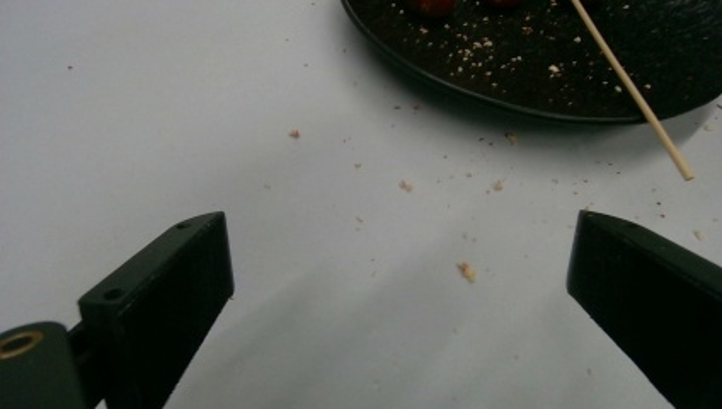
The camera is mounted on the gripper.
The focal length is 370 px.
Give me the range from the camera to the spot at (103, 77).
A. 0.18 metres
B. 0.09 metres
A. 0.18 metres

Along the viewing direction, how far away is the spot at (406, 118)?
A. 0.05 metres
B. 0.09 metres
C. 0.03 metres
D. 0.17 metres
D. 0.17 metres

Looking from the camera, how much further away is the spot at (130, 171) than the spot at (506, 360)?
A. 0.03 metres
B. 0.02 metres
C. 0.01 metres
A. 0.03 metres

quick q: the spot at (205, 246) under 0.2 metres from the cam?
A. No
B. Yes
B. Yes

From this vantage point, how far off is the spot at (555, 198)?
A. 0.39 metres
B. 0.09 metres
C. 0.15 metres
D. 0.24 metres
C. 0.15 metres

